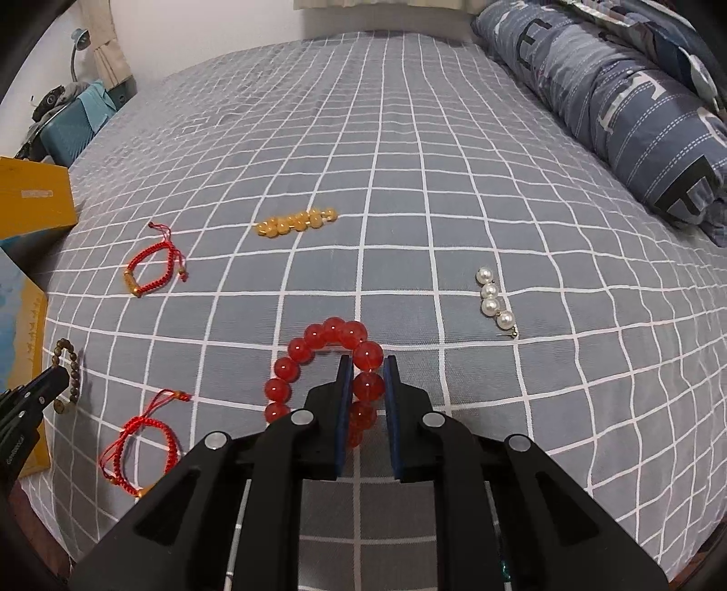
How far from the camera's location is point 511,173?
258 mm

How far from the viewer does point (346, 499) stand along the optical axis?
0.114 m

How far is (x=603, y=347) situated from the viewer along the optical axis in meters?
0.146

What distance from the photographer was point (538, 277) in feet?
0.587

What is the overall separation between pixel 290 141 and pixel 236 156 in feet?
0.238

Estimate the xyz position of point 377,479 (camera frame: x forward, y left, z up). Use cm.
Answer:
(12.0, -0.3, -9.3)

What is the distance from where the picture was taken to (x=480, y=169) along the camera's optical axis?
10.24 inches

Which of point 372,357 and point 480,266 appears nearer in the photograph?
point 372,357

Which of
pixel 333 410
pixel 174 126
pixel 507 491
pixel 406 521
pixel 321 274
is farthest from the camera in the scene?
pixel 174 126

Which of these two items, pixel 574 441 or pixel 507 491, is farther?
pixel 574 441

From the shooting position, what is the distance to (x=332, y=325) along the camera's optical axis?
0.488ft

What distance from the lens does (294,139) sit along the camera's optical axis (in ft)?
1.033

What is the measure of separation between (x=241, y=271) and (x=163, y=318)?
72mm

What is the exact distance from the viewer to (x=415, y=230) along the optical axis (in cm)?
20.6

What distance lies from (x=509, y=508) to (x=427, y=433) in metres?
0.033

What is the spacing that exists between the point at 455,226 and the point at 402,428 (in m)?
0.173

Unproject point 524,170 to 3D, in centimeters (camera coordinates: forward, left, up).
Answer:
(26.5, -17.7, 14.4)
